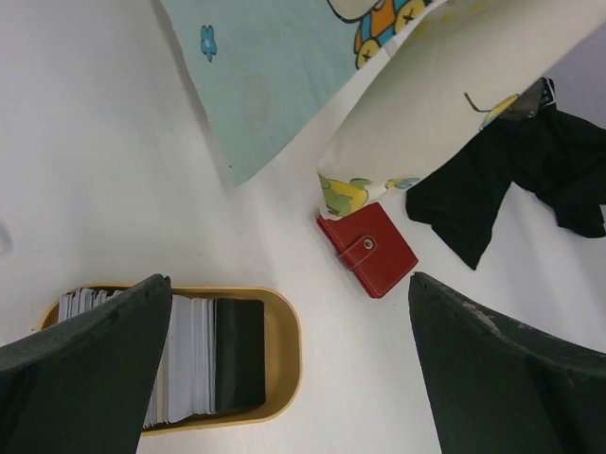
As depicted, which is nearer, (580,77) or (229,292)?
(229,292)

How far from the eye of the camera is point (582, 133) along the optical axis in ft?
1.854

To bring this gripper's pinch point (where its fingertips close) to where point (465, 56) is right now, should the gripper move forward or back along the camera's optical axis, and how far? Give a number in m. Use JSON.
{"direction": "forward", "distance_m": 0.020}

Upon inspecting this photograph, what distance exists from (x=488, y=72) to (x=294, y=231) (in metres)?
0.263

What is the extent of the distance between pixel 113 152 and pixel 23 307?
14.1cm

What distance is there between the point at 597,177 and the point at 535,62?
1.665ft

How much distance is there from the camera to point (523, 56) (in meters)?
0.164

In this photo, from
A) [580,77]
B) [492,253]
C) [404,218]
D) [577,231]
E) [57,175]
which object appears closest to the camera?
[57,175]

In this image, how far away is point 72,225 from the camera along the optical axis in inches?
12.46

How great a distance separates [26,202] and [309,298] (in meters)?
0.252

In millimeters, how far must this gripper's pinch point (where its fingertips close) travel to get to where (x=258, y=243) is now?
241

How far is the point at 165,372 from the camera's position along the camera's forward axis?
27.7cm

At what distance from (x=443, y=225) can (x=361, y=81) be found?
204mm

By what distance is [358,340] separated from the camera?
1.347ft

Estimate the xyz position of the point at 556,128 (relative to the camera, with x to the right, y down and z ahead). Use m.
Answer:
(0.346, -0.135, 0.564)

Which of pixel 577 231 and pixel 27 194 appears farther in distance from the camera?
pixel 577 231

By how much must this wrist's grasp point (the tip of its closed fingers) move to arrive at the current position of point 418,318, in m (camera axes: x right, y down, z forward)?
(0.043, 0.011, -0.014)

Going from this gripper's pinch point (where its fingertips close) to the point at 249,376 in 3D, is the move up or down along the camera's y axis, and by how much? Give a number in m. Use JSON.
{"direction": "down", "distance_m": 0.102}

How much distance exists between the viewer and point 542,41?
160mm

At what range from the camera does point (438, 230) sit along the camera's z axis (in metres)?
0.498

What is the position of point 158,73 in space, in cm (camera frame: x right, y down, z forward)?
(-13.7, -14.6, 38.4)

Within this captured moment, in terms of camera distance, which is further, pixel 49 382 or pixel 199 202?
pixel 199 202

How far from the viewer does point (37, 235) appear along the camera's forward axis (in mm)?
303

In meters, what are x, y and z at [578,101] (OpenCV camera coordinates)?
(0.502, -0.229, 0.754)

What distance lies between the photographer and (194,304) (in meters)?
0.317

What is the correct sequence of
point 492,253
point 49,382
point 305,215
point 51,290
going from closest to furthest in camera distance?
point 49,382, point 51,290, point 305,215, point 492,253
